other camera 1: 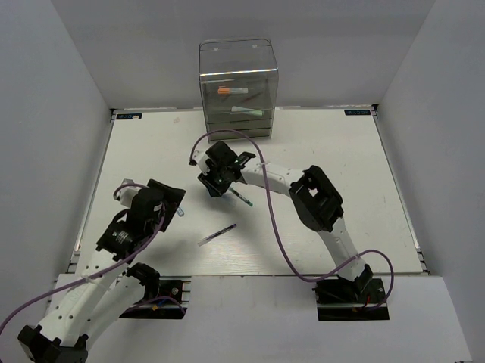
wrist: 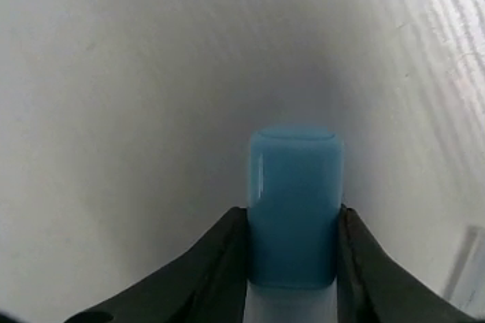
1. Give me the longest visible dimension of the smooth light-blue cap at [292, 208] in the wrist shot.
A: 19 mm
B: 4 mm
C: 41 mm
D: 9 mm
C
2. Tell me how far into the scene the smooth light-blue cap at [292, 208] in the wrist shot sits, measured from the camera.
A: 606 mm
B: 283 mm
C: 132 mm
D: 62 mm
C
